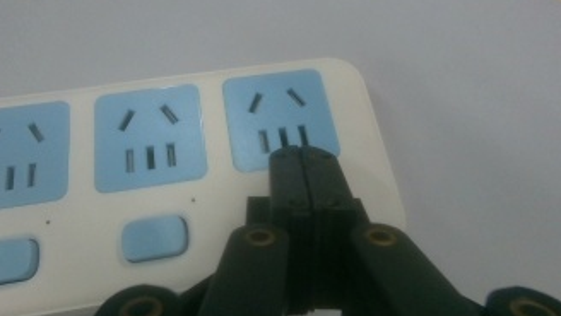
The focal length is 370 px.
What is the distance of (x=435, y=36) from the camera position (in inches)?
7.05

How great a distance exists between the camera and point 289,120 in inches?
4.86

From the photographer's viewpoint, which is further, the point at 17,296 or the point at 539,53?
the point at 539,53

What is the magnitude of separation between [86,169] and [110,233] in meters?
0.02

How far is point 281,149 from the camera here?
120 millimetres

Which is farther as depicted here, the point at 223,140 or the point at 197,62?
the point at 197,62

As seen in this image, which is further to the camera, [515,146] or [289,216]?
[515,146]

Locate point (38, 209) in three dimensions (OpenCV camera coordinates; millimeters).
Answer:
(-71, 15, 107)

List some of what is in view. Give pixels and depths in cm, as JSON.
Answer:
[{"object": "strip", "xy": [76, 205], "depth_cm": 10.8}]

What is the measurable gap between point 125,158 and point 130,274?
0.04m

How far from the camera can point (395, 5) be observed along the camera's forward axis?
184 millimetres

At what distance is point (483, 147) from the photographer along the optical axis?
0.522ft

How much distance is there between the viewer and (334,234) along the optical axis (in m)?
0.08

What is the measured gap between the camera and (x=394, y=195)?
0.12m

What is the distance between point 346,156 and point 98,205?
7.8 cm

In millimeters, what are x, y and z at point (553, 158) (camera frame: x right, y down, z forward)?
(115, 0, 160)

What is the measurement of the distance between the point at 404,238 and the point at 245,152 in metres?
0.06

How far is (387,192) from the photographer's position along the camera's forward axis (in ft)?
0.39
